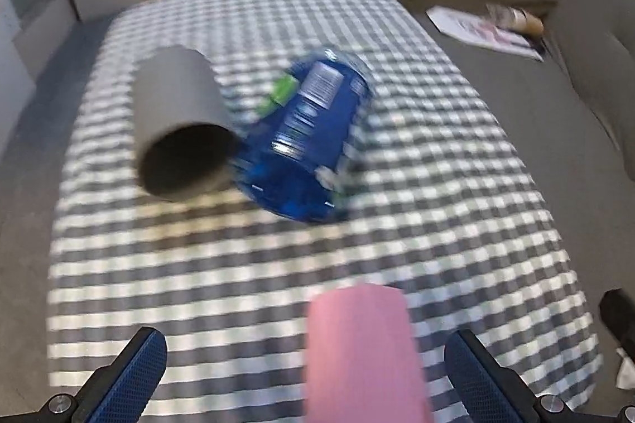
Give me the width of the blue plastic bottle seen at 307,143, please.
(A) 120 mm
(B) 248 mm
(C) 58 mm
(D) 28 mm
C
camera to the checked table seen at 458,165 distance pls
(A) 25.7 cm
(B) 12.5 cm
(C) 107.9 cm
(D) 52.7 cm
A
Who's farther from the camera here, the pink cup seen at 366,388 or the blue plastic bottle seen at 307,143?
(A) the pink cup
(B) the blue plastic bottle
B
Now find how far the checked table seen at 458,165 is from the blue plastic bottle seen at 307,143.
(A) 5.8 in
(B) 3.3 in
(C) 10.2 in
A
